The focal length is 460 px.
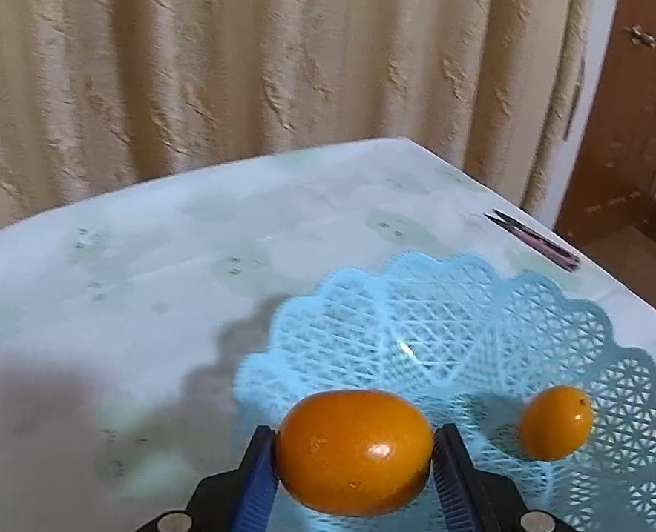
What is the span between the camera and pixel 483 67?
0.803 meters

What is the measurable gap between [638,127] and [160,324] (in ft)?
6.271

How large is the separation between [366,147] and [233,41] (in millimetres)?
265

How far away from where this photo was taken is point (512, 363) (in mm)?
249

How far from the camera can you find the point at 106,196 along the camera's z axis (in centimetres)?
37.9

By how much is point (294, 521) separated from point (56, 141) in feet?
1.648

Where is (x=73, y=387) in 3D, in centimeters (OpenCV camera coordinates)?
(-15.7, 6.9, 24.1)

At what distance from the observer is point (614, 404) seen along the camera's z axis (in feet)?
0.670

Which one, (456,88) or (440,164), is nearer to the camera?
(440,164)

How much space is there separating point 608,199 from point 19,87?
198.8 centimetres

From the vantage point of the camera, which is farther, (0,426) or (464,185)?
(464,185)

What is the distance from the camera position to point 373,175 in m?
0.466

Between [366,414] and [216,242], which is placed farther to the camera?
[216,242]

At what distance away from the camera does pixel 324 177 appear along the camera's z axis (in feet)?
1.491

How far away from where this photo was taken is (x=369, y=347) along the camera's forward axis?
9.84 inches

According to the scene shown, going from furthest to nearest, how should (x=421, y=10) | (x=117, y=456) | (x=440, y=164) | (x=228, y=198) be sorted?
(x=421, y=10), (x=440, y=164), (x=228, y=198), (x=117, y=456)

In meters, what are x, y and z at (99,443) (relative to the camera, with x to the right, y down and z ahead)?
(-0.127, 0.093, 0.213)

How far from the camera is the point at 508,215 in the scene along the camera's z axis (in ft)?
1.389

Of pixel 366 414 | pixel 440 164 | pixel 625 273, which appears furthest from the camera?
pixel 625 273

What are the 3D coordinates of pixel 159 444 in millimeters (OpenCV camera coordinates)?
(-91, 92, 216)

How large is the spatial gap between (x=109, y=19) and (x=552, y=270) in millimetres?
616

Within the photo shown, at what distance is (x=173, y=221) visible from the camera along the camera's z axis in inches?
15.05

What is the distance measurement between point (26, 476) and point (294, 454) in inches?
7.64
